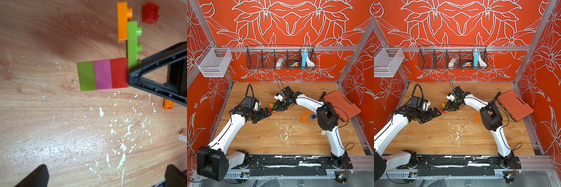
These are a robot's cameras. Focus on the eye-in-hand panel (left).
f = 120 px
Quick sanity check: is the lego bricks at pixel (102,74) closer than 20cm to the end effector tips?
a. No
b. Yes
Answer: b. Yes
